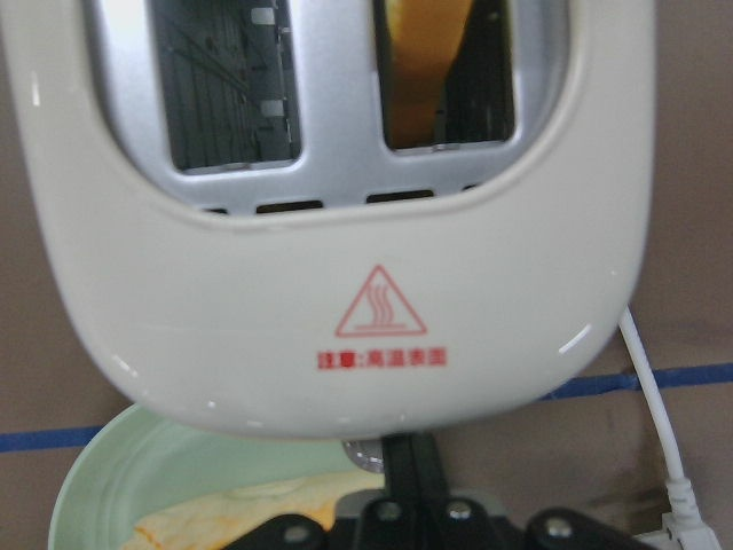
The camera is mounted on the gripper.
**Question:** is the surface at (x=289, y=269) nearer to camera compared to the surface at (x=447, y=116)
**Answer:** Yep

**Question:** Next: the surface at (x=460, y=166) or the surface at (x=578, y=431), which is closer to the camera? Answer in a sentence.
**Answer:** The surface at (x=460, y=166) is closer to the camera.

**Question:** Camera-to-surface at (x=29, y=397) range? Answer in a sentence.
**Answer:** The depth is 27.0 centimetres.

**Question:** From this vantage point, how far off is the surface at (x=450, y=369)? Answer in a sentence.
**Answer:** It's roughly 10.6 centimetres from the lens.

**Question:** how far is the surface at (x=450, y=369) from the surface at (x=460, y=166) in real life
Tell me briefly.
**Answer:** Around 4.0 centimetres, point to point.

**Question:** How much distance separates the camera from the surface at (x=254, y=183)? Tell me briefly.
**Answer:** Somewhere near 10.6 centimetres.

